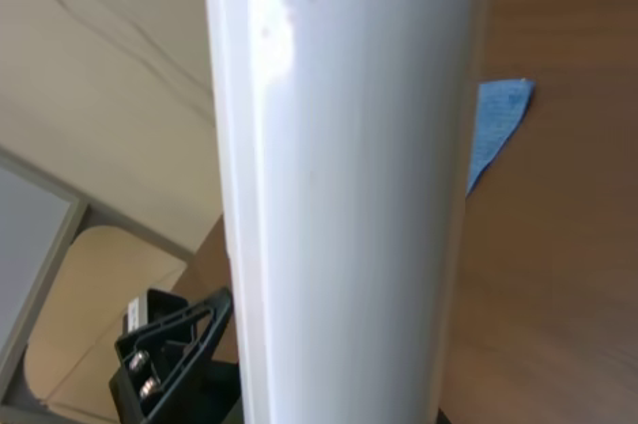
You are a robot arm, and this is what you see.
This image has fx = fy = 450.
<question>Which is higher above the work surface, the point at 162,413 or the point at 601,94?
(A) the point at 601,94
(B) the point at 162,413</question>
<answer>B</answer>
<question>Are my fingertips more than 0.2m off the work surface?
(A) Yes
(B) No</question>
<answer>A</answer>
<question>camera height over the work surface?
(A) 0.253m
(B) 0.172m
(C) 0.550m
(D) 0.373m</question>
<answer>D</answer>
